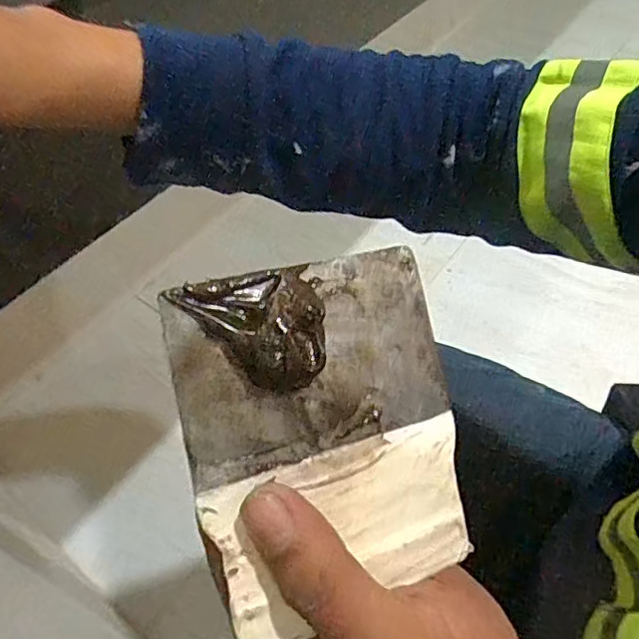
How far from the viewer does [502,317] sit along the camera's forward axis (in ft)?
3.54

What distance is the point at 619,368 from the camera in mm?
1031

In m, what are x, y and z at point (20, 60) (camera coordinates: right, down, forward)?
(-0.117, -0.101, 0.219)

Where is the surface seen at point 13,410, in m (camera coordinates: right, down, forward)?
(-0.581, 0.165, 1.171)

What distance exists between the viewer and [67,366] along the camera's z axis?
120.7cm

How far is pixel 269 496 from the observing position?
17.5 centimetres

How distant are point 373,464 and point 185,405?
64 mm

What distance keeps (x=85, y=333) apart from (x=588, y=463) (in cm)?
99.0

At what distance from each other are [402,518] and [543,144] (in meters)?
0.18

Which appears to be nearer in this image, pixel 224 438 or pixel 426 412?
pixel 224 438

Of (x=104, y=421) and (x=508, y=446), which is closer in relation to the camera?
(x=508, y=446)

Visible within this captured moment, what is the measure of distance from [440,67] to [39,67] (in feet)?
0.65

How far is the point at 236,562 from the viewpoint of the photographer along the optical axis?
0.594ft

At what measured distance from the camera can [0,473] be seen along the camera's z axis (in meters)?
1.07

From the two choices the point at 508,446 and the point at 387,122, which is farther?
the point at 508,446

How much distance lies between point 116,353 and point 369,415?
1123 millimetres

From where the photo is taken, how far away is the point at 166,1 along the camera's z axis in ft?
1.27

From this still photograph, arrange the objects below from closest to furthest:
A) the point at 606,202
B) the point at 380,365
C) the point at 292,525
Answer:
1. the point at 292,525
2. the point at 380,365
3. the point at 606,202

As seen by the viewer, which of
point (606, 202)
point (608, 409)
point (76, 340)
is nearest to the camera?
point (606, 202)

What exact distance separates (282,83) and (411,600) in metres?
0.23

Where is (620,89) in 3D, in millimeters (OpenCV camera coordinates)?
(141, -107, 256)

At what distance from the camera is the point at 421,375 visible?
20.6 cm

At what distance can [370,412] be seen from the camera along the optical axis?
0.653 ft
